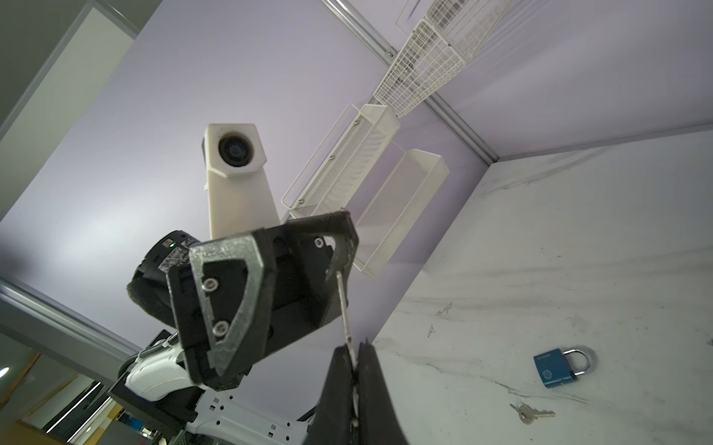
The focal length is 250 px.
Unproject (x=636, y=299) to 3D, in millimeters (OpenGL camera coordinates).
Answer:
(349, -97, -306)

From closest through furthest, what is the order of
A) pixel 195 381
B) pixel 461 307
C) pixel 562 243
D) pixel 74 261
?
pixel 195 381 < pixel 562 243 < pixel 461 307 < pixel 74 261

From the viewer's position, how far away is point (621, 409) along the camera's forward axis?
266 mm

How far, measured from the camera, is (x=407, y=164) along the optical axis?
721 mm

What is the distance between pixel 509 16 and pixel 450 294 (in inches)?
20.28

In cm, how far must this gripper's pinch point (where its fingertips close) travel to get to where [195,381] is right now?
9.5

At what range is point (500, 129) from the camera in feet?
2.213

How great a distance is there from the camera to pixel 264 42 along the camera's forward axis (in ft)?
2.155

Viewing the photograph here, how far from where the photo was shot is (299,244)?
6.16 inches

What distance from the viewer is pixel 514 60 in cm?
49.1

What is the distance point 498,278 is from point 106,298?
940 millimetres

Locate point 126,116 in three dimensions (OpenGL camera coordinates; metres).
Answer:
(-0.561, 0.231, -0.621)

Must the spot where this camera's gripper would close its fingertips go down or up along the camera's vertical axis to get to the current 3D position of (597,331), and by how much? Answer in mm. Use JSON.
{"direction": "down", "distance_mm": 89}

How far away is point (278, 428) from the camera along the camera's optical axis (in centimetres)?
42.1

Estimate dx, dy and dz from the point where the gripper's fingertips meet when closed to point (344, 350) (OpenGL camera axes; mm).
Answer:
(-2, 6, 7)

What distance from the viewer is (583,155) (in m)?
0.496

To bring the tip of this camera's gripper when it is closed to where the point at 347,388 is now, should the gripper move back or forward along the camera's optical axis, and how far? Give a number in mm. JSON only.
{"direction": "back", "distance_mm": 22}

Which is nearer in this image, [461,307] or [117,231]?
[461,307]

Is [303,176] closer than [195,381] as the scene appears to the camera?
No

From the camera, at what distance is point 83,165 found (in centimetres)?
61.4

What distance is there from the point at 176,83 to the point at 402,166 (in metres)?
0.624

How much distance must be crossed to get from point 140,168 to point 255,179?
2.166ft

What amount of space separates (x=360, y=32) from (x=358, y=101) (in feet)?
0.551

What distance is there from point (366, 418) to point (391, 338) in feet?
2.168

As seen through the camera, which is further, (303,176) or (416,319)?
(303,176)

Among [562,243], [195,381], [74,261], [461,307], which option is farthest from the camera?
[74,261]

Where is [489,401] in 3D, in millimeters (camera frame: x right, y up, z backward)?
(207, -263, -375)
